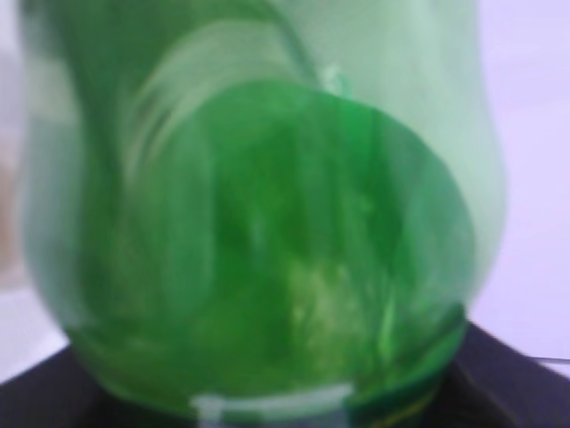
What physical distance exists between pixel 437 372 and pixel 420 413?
1.1 cm

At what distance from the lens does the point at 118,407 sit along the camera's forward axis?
62 mm

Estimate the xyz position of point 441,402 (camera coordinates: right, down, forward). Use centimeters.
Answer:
(2.3, 3.1, 6.6)

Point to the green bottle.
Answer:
[258, 223]

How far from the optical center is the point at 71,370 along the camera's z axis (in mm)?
70

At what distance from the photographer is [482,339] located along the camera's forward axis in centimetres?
7.8

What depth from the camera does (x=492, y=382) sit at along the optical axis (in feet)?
0.213

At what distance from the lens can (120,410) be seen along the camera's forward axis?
6.3cm

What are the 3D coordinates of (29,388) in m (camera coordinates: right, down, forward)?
(-0.038, 0.028, 0.064)

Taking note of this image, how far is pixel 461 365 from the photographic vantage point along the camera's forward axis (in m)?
0.070

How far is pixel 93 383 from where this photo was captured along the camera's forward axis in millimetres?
66

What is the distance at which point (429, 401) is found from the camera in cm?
7.1
